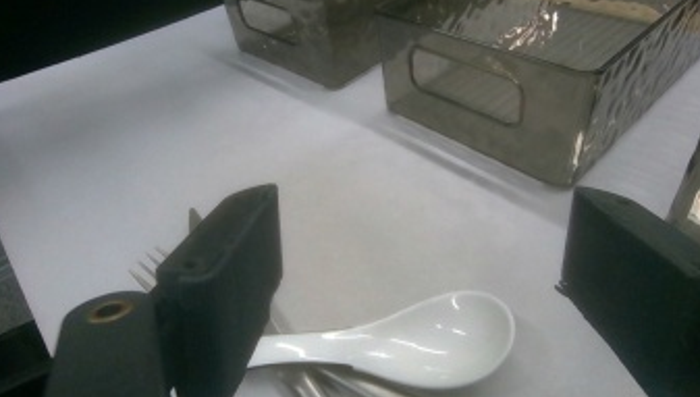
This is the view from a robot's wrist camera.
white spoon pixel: (399, 341)
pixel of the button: no button in this image
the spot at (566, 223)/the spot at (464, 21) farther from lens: spot at (464, 21)
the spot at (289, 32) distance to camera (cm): 37.2
